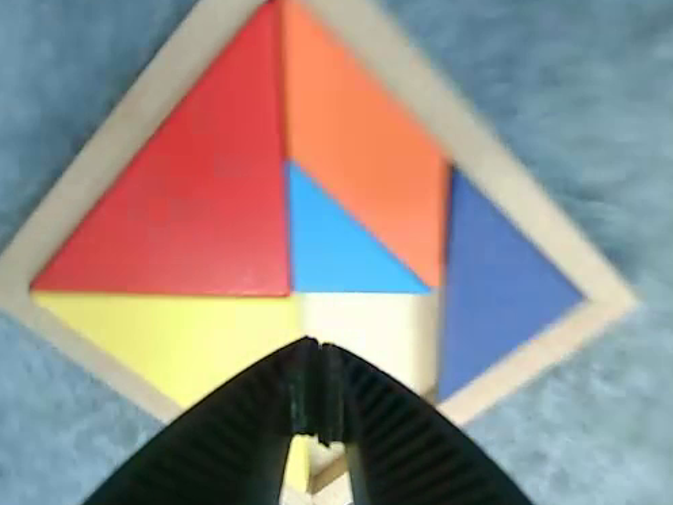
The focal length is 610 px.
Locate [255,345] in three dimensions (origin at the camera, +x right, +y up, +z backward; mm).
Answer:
(-22, -25, -165)

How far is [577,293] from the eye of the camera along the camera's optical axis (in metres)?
0.150

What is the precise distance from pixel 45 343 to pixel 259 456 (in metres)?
0.115

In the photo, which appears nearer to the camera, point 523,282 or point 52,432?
point 523,282

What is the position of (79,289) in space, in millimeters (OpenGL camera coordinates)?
(-66, -9, -160)

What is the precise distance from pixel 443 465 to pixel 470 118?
0.244 feet

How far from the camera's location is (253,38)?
12.7 cm

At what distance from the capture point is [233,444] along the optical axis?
0.309 ft

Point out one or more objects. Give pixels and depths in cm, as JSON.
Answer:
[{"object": "small light-blue triangle", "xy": [337, 243], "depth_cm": 14.8}, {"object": "yellow triangle", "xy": [168, 344], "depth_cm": 16.7}, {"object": "red triangle", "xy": [195, 202], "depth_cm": 14.5}, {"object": "square wooden tray", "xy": [138, 121], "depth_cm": 13.8}]

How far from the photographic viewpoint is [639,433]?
17.8 cm

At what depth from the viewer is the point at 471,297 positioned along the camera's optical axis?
152 millimetres

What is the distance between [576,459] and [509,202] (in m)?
0.093

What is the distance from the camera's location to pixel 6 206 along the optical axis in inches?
6.36

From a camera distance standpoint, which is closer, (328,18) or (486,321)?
(328,18)

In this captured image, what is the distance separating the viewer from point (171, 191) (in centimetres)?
14.5

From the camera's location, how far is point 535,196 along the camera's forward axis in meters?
0.139

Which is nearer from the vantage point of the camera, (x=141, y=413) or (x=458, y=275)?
(x=458, y=275)
